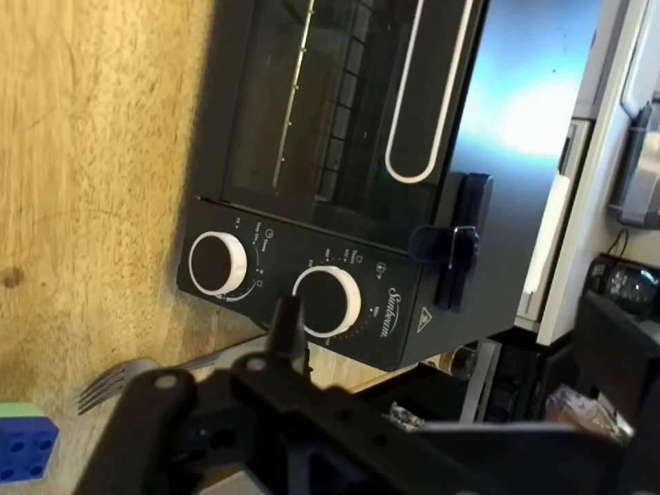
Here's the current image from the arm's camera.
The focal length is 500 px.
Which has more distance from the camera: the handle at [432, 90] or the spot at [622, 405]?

The handle at [432, 90].

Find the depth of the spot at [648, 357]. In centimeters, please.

About 12.3 cm.

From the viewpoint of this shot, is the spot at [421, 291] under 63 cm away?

Yep.

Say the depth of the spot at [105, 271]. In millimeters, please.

About 360 mm.

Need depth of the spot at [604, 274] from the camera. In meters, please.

About 1.603 m.

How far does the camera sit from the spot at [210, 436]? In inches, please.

About 4.5 in.

